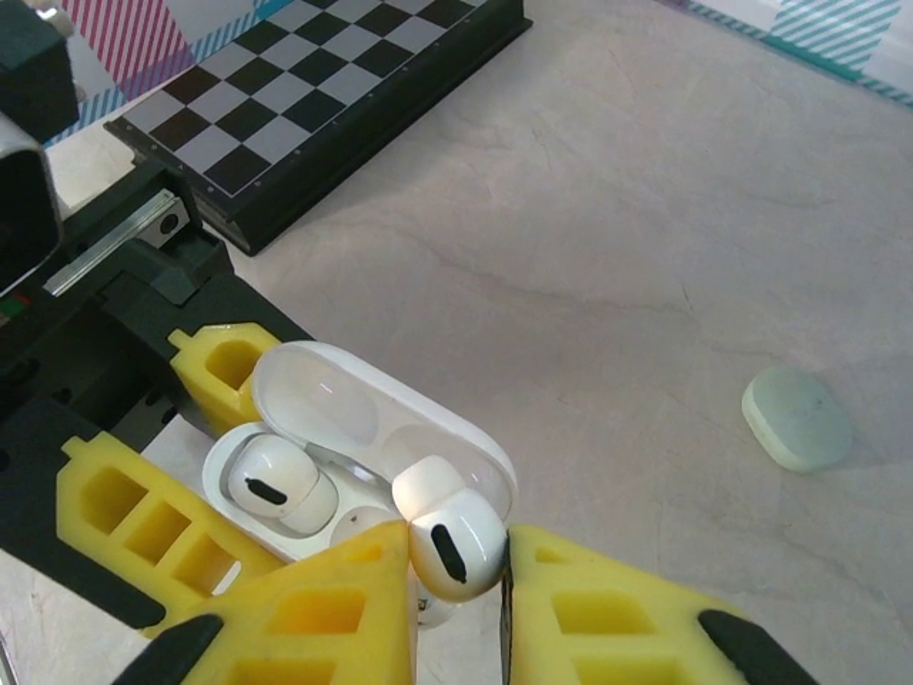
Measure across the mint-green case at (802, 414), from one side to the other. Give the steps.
Real size ≈ 4.5 cm
Edge pixels: (762, 444), (830, 394)
Size in the image = √((830 − 762)² + (444 − 394)²) = 84 px
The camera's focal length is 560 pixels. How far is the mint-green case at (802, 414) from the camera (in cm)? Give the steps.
Depth = focal length × real size ÷ size in the image = 560 × 4.5 ÷ 84 = 30.0 cm
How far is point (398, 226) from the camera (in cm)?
43.1
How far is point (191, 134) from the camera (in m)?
0.45
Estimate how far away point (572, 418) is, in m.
0.34
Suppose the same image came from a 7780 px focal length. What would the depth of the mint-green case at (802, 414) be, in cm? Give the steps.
Depth = focal length × real size ÷ size in the image = 7780 × 4.5 ÷ 84 = 416.8 cm
